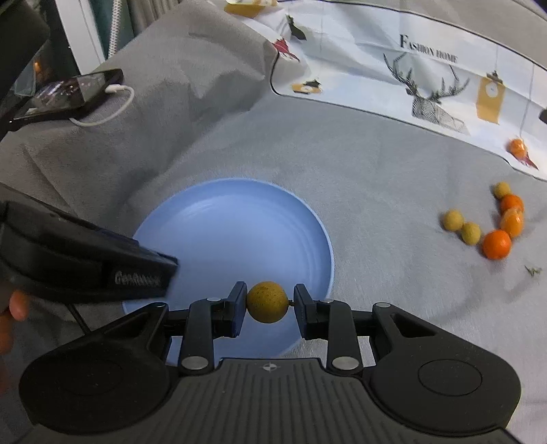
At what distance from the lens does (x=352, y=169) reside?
0.991 ft

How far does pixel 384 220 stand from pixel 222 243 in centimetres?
17.1

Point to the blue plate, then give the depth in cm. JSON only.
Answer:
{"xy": [239, 222], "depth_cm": 25.8}

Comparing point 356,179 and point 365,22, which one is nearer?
point 356,179

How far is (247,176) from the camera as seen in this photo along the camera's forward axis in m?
0.297

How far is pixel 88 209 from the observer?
191 millimetres

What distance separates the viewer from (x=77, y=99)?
170mm

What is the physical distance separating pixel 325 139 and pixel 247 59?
0.550ft

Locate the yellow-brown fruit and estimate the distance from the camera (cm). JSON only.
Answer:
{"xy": [267, 301], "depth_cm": 12.4}

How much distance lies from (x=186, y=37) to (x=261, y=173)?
0.743 ft

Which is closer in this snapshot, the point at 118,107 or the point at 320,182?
the point at 118,107

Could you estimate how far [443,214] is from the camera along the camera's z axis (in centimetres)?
25.3

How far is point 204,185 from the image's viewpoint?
0.269 metres

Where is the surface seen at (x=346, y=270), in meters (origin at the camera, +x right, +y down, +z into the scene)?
(0.070, 0.038, 0.228)

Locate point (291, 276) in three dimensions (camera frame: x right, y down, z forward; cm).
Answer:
(1.7, 4.1, 22.1)

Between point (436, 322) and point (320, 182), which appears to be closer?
point (436, 322)

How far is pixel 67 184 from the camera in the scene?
0.559 feet

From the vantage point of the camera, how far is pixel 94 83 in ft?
0.603

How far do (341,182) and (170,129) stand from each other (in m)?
0.211
